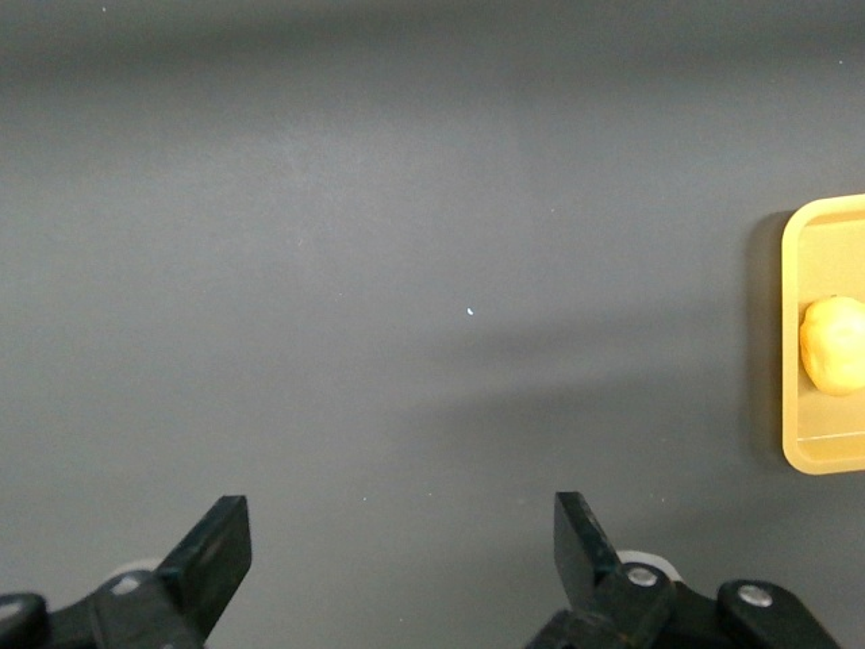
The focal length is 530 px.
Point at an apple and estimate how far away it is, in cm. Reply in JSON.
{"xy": [833, 327], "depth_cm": 46.8}
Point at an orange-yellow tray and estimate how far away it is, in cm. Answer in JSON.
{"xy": [825, 235], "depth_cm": 49.3}
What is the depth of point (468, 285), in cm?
50.0
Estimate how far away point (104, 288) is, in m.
0.496
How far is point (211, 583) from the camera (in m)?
0.126
